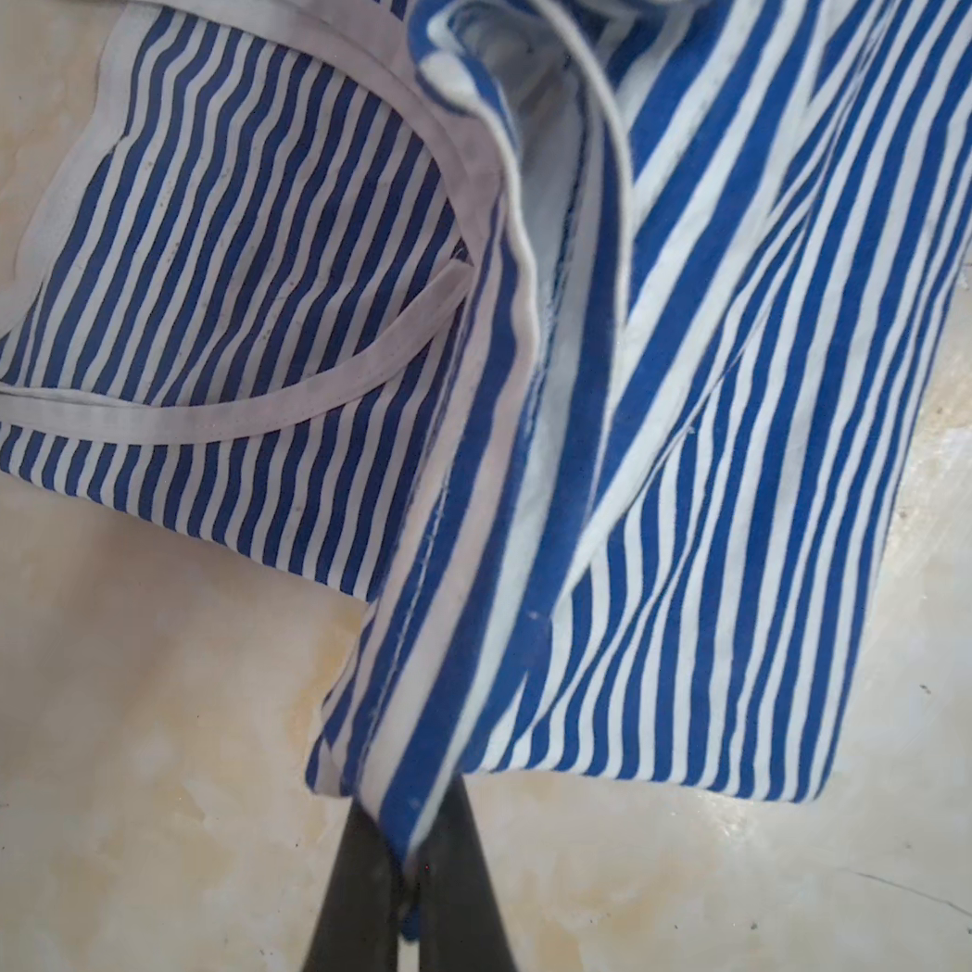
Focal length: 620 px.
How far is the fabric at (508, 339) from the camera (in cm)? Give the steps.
Actual size ≈ 30.5 cm
Endpoints: (40, 208), (904, 451)
Size in the image = √((904 - 40)² + (451 - 208)²) = 898 px
Distance = focal length · actual size / size in the image = 620 · 30.5 / 898 = 21.1 cm
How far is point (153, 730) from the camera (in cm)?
22.2
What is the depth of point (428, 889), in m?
0.069
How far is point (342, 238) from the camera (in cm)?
21.7
